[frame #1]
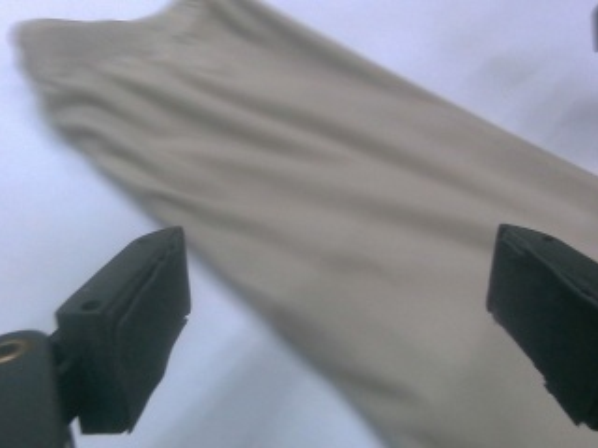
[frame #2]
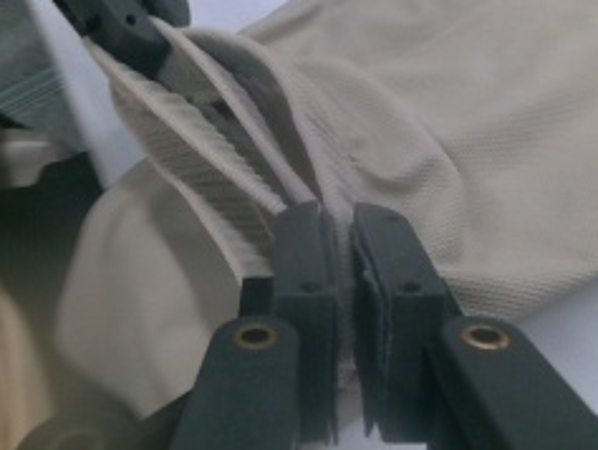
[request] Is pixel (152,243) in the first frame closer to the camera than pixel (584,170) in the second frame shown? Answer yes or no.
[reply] yes
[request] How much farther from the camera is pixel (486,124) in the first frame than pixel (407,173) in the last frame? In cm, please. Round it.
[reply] 9
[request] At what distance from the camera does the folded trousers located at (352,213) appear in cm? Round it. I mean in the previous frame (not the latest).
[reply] 19
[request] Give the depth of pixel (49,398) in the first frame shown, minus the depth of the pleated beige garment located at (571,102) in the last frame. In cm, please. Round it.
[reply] -13
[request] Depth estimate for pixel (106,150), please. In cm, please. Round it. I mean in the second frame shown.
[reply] 21
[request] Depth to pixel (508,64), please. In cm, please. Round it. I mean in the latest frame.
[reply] 19
